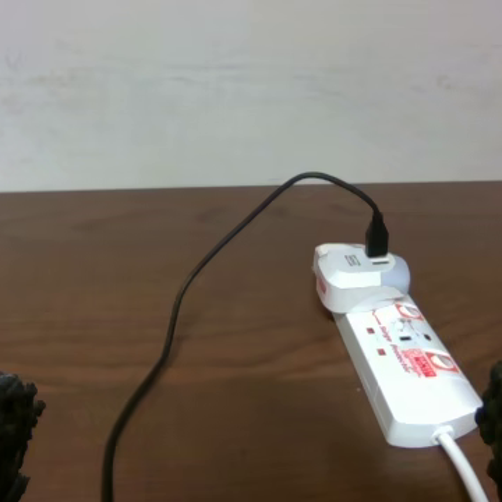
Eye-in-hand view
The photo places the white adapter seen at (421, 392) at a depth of 11.0 inches.
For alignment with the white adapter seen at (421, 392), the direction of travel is right.
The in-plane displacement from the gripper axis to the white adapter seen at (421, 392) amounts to 4.3 inches to the right and 5.0 inches down.
